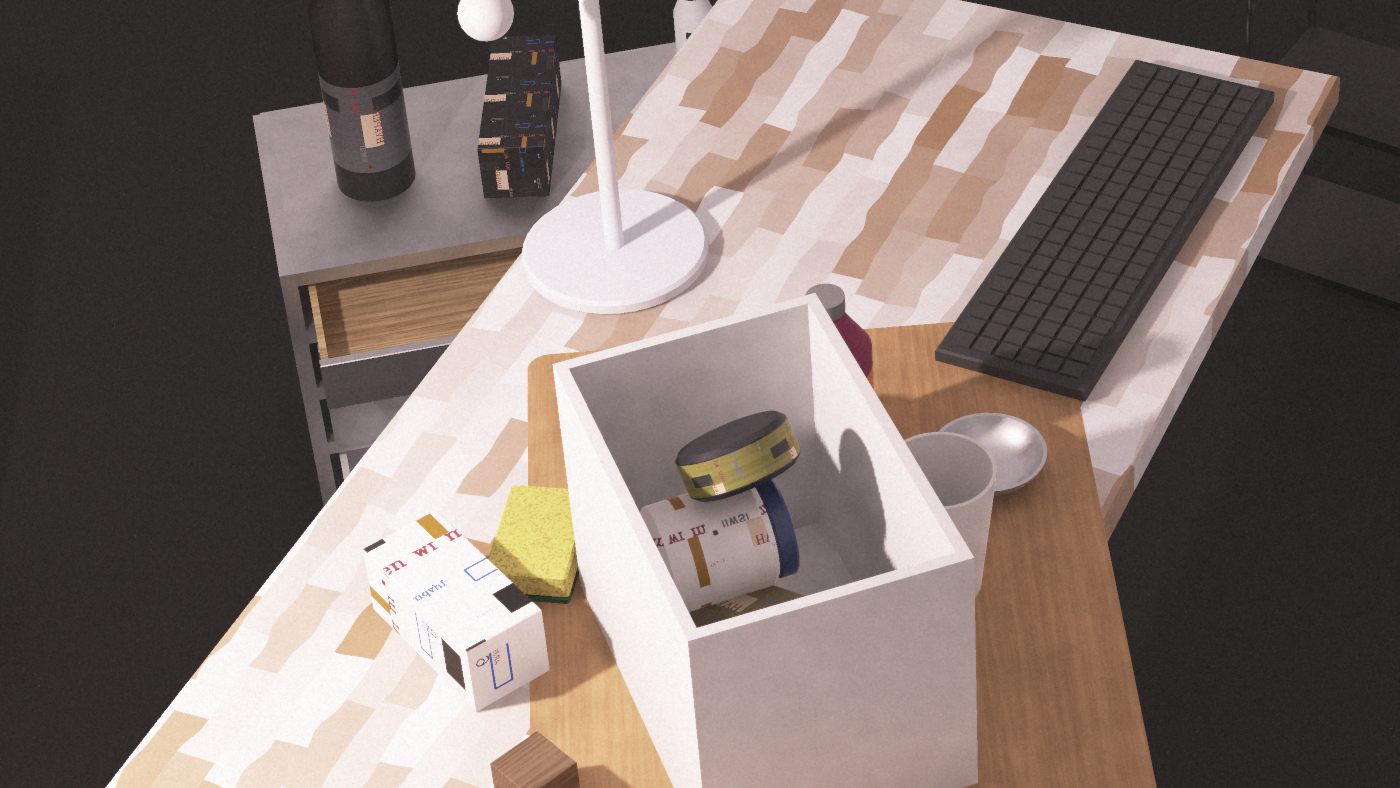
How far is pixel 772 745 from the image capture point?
2219 millimetres

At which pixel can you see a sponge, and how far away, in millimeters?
[537,543], 2488 millimeters

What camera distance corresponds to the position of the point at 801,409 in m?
2.443

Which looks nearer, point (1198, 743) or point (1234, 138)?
point (1234, 138)

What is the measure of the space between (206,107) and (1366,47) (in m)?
1.584

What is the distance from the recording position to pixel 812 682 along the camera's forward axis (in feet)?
7.197

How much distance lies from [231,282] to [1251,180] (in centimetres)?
180.3

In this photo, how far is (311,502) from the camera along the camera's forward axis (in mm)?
3927

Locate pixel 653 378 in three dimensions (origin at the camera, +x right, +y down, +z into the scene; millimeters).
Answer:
(-34, -11, 2376)

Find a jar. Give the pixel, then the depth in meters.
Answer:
[724, 543], 2.318 meters

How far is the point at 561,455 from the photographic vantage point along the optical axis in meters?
2.604

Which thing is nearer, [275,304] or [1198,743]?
[1198,743]

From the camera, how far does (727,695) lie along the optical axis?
217.4 cm

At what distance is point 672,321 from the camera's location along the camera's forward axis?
2721mm

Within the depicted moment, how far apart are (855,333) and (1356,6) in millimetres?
2267

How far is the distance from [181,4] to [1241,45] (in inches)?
59.53

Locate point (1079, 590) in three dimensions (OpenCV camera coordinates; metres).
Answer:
(0.283, 0.146, 2.452)

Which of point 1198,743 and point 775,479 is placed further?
point 1198,743

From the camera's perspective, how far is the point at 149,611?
3.805 m
